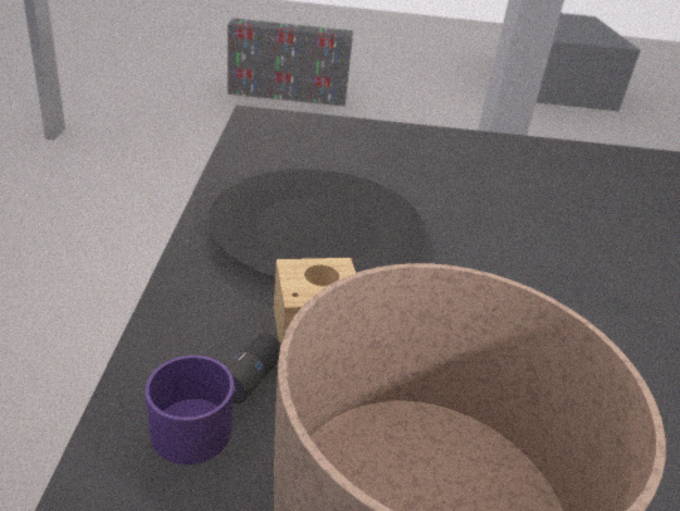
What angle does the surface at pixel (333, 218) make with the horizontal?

0 degrees.

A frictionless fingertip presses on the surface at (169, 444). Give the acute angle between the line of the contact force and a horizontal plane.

2 degrees.

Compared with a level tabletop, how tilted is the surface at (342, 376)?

88 degrees.

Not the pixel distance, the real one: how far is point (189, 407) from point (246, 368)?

4.7 centimeters.

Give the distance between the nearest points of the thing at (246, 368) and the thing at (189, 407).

0.6 centimeters.

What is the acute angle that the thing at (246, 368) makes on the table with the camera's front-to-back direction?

23 degrees.

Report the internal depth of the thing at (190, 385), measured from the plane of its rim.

3.8 centimeters.

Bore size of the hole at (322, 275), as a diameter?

2.8 centimeters.

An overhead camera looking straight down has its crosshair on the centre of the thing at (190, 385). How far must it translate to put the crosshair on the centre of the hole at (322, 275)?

14.2 centimeters.

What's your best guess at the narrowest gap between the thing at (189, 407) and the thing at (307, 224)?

13.6 centimeters.

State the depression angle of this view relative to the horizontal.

34 degrees.

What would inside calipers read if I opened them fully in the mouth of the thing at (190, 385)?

5.0 centimeters.

